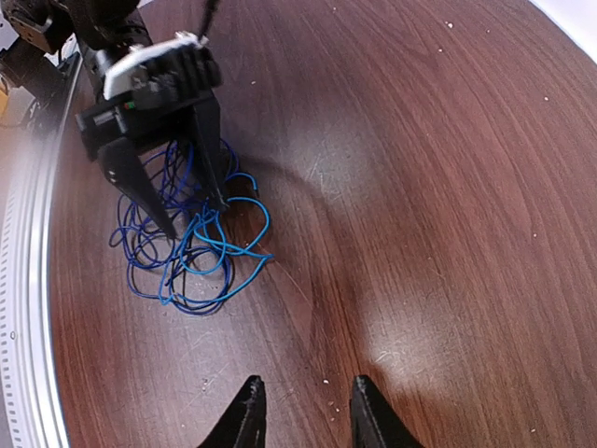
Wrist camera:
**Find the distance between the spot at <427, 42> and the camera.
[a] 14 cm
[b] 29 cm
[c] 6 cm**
b

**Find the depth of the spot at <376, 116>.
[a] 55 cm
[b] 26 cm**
b

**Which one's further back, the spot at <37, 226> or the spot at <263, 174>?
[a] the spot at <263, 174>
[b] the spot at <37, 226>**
b

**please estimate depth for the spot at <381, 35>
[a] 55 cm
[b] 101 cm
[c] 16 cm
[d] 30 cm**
d

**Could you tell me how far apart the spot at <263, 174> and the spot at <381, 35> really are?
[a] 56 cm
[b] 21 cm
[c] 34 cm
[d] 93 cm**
b

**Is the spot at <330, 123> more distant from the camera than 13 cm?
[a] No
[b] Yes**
b

